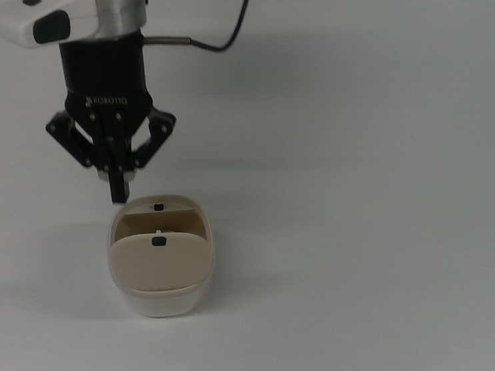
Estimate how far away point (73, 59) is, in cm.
52.1
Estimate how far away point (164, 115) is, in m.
0.579
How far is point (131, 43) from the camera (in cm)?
52.6
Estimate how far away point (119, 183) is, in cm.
60.8
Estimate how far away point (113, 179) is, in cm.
60.6
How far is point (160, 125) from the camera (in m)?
0.568
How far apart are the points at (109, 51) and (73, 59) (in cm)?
3.4
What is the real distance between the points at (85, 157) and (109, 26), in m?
0.149
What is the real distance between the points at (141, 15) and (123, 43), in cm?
2.9
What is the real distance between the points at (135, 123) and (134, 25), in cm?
9.8
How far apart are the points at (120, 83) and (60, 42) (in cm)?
6.6
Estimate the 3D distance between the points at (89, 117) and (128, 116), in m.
0.037
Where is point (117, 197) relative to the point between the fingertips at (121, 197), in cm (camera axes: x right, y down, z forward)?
-0.2, 0.0, -1.0
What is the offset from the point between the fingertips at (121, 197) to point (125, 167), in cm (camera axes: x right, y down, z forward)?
0.9, -3.1, -3.3
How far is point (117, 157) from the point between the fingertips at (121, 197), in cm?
5.6
